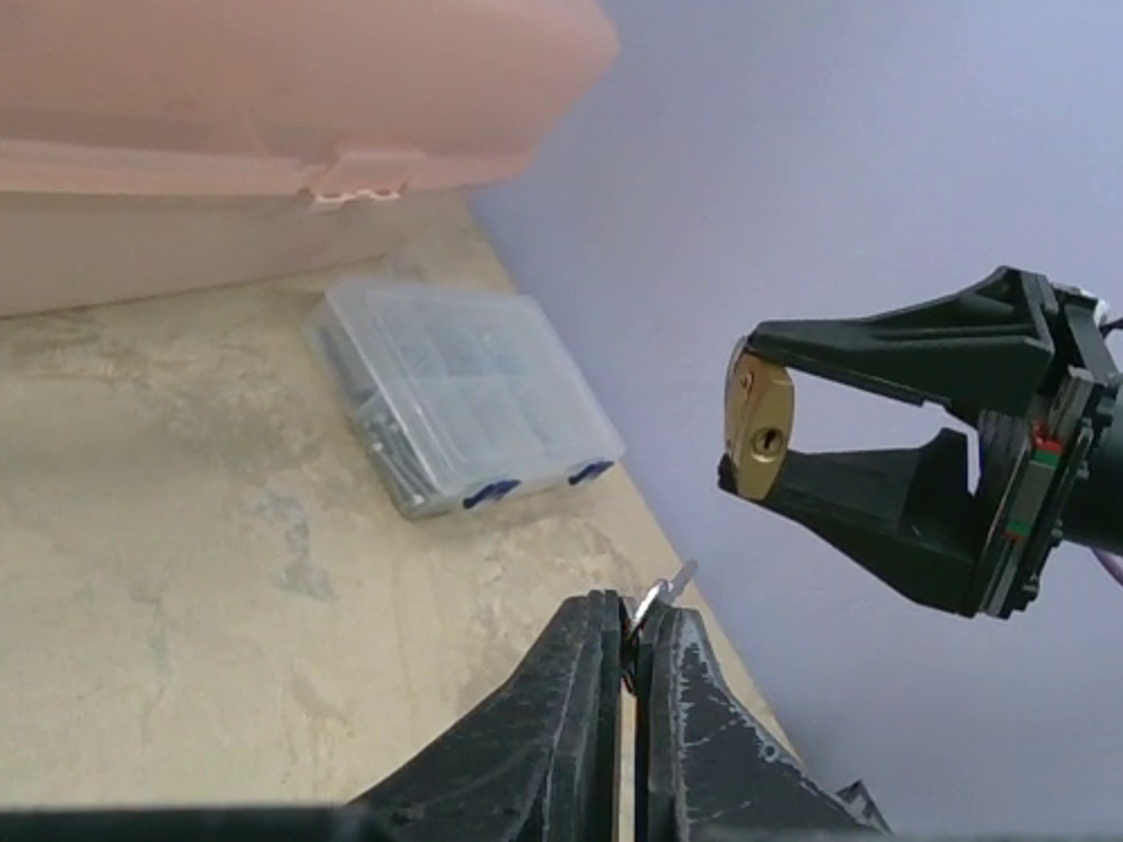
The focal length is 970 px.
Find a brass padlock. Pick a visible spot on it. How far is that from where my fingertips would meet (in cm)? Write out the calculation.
Where the fingertips would meet: at (635, 627), depth ≈ 14.8 cm
Brass padlock: at (757, 419), depth ≈ 26.8 cm
Ahead = object depth - fingertip depth = 26.8 - 14.8 = 12.0 cm
Right of the fingertips ≈ 2.7 cm
Down from the fingertips ≈ -3.7 cm
Straight-line distance = √(ahead² + right² + down²) = √(12.0² + 2.7² + (-3.7)²) = 12.8 cm
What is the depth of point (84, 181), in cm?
29.8
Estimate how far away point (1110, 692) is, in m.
0.684
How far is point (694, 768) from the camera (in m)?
0.083
